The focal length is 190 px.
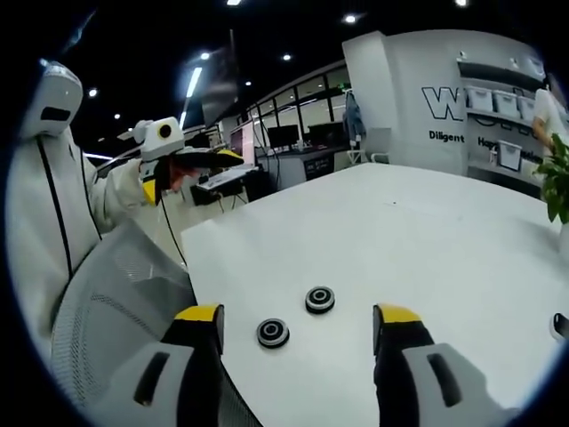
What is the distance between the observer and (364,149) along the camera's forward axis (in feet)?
7.843

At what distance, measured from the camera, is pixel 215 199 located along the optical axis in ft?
13.086

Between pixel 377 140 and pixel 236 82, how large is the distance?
2158 mm

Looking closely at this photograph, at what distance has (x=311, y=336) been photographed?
8.32 inches

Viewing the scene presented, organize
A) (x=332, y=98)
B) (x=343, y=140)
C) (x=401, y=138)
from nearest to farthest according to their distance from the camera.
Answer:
(x=401, y=138) < (x=343, y=140) < (x=332, y=98)

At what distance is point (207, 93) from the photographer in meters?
0.790

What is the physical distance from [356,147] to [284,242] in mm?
2459

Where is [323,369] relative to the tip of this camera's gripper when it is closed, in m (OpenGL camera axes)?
(0.030, -0.113, -0.038)

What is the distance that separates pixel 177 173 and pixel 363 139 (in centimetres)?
259.5

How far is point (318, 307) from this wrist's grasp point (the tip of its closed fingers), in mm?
131

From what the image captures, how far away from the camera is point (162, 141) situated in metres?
0.228

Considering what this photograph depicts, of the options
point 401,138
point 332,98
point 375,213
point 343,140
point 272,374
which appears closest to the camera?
point 272,374

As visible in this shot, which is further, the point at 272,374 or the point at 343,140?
the point at 343,140

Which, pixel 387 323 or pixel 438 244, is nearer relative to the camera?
pixel 387 323

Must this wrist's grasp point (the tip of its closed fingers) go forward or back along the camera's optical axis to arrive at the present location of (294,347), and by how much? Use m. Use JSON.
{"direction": "forward", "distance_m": 0.074}

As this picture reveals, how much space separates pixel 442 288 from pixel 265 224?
0.470 m

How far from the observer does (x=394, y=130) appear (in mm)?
1997

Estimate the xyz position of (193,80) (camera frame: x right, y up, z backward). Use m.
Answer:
(-1.671, 2.295, -2.168)

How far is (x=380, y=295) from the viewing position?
0.247 meters

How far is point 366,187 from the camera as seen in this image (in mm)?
708

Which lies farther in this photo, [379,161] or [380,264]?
[379,161]

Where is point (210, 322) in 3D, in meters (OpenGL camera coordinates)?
(-0.043, -0.054, -0.080)

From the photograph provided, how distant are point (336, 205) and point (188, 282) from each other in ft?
1.554

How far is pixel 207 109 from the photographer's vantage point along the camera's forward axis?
0.853 meters

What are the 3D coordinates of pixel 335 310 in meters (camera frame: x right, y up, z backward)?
(0.060, -0.134, -0.243)

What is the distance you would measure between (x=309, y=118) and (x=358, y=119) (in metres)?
2.153

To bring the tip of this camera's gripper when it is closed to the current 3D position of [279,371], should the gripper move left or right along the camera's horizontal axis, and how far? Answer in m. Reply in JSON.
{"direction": "left", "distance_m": 0.021}
